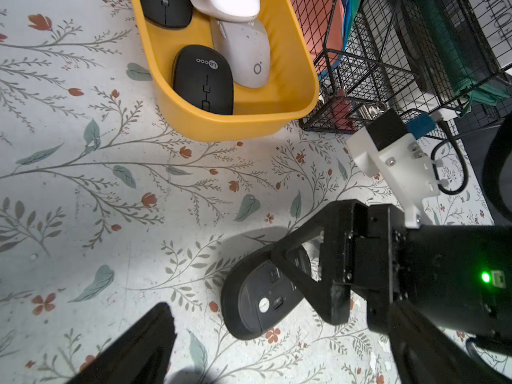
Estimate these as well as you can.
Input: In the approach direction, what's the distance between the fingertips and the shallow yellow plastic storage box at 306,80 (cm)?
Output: 20.4cm
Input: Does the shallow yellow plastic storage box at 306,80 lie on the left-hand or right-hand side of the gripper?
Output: right
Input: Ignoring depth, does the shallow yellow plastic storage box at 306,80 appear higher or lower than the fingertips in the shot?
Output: higher
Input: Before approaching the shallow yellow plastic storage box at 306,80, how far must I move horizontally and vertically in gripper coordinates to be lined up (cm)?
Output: right 3.0cm, then up 6.5cm
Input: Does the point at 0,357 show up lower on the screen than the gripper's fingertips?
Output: yes
